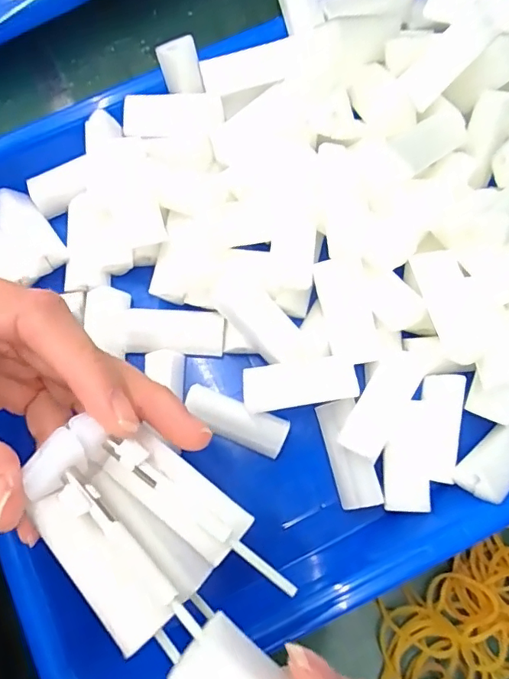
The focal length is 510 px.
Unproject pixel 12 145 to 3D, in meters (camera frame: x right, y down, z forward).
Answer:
(-0.113, -0.091, 0.240)

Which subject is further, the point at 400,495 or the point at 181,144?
the point at 181,144

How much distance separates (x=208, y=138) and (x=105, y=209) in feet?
0.18

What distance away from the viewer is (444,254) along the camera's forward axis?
20.7 centimetres

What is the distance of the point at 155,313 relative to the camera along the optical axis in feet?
0.78

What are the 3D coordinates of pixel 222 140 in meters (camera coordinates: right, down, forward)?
(-0.014, -0.090, 0.231)

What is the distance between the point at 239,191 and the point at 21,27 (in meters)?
0.17

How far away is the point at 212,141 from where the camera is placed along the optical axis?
0.23 meters

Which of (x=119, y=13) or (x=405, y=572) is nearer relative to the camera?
(x=405, y=572)

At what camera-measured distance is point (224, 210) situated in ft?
0.75

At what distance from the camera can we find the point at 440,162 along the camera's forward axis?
0.21 metres

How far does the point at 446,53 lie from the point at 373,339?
0.13 metres

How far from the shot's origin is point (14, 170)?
0.25 metres

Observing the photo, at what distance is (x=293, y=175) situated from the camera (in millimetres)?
220

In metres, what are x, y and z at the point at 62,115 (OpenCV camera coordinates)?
(-0.090, -0.105, 0.240)

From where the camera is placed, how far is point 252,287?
0.721ft

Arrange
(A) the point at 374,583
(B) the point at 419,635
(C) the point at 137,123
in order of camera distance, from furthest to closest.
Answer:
1. (C) the point at 137,123
2. (B) the point at 419,635
3. (A) the point at 374,583

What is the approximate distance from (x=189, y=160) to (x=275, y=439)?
131 millimetres

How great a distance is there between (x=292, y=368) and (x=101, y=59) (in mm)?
213

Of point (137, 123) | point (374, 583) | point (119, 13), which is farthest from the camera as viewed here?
point (119, 13)

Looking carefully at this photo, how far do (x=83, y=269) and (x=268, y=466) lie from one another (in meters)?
0.12

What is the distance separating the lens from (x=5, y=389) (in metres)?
0.19

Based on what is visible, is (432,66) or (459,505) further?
(432,66)
